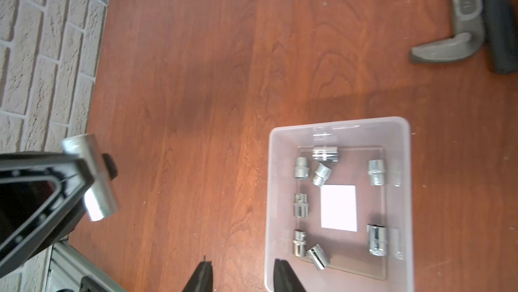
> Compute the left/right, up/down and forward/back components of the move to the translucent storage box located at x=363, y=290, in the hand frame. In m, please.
right by 0.120 m; down by 0.115 m; forward by 0.066 m
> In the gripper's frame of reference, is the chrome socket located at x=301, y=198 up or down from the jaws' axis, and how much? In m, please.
down by 0.060 m
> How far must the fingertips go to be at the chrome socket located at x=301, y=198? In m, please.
roughly 0.161 m
